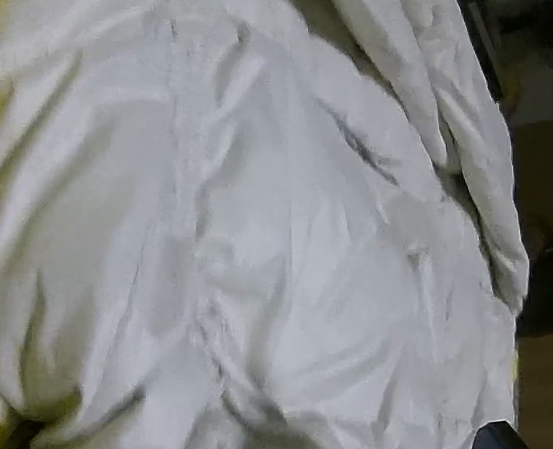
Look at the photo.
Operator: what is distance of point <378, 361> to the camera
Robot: 20.5 centimetres
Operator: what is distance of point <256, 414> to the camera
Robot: 15.4 centimetres
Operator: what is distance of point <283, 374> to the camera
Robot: 15.9 centimetres
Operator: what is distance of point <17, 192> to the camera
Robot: 9.9 centimetres
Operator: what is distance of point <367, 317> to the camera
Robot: 20.0 centimetres
